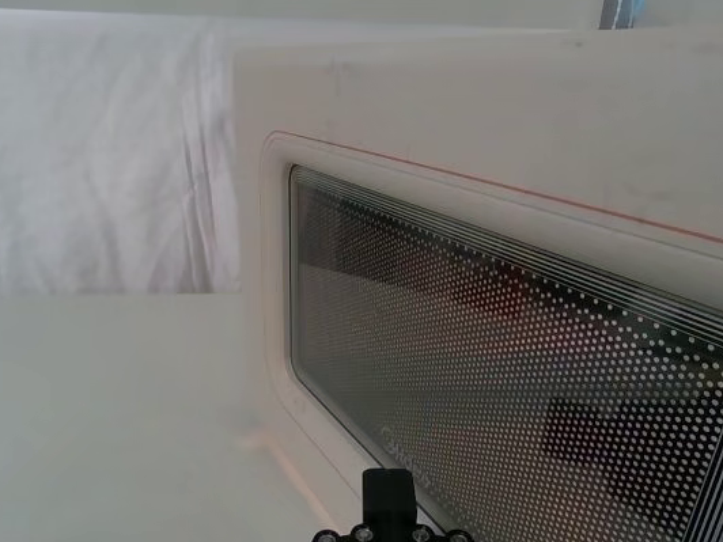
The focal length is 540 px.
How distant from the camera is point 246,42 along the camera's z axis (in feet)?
1.99

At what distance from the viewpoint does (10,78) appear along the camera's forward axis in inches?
22.91

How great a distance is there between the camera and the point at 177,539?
0.29m

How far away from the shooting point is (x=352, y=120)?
0.705 ft

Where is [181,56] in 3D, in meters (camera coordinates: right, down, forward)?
(-0.198, -0.236, 0.598)

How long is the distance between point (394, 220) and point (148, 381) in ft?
1.05

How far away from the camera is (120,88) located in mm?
599

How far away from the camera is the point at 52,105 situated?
0.59 metres

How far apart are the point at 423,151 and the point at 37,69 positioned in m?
0.57

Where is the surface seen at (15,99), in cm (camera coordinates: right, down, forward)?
(-37.9, -18.8, 58.9)

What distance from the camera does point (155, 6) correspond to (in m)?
0.80

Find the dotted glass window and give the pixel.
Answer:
(527,414)

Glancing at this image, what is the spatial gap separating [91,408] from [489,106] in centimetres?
37.6

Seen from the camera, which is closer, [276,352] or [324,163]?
[324,163]

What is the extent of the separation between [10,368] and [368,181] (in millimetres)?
403

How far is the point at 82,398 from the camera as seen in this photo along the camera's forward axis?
1.361ft

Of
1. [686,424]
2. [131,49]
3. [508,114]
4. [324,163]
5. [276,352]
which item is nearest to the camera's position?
[686,424]

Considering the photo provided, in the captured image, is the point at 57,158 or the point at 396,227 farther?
the point at 57,158
